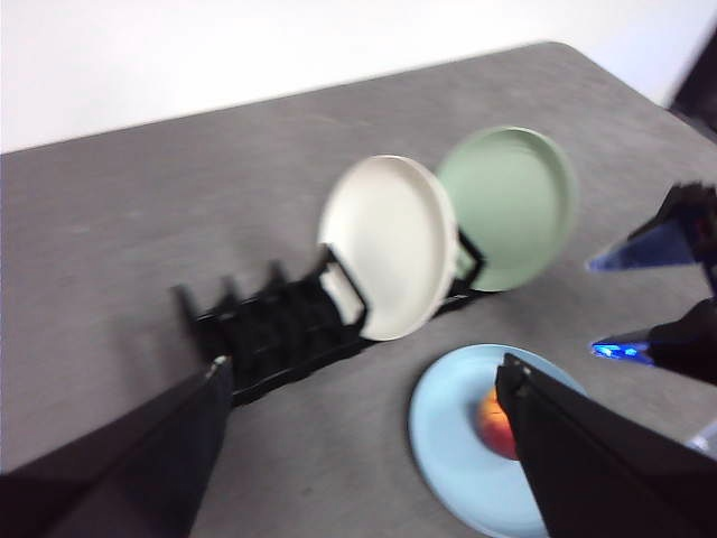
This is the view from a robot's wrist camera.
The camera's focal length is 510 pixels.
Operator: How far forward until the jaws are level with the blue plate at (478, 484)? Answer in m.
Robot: 0.272
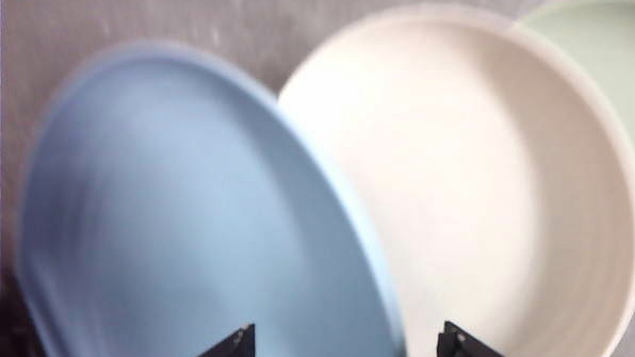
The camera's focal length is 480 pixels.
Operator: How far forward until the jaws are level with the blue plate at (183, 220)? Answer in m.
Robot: 0.070
